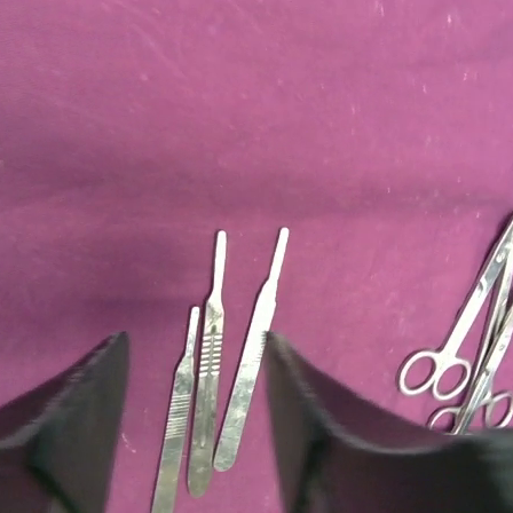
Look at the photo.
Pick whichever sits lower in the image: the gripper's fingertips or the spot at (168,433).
The spot at (168,433) is lower in the image.
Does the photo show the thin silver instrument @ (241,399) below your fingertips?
Yes.
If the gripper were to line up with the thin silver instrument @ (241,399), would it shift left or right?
right
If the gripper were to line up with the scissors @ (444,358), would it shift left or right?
right
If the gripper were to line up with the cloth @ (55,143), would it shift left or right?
left
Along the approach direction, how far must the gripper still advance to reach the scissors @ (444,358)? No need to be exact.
5 centimetres ahead.
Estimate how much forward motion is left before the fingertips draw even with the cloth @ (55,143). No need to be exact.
5 centimetres.
